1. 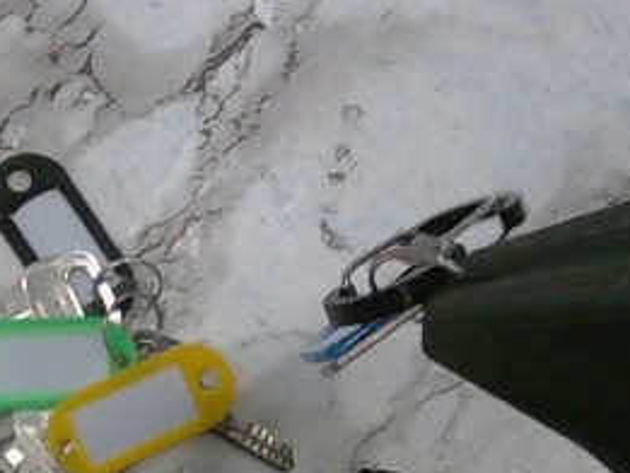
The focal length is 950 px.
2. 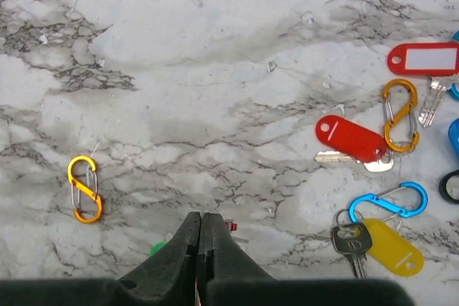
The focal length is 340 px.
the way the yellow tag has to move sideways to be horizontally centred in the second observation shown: left.
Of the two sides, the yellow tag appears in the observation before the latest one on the left.
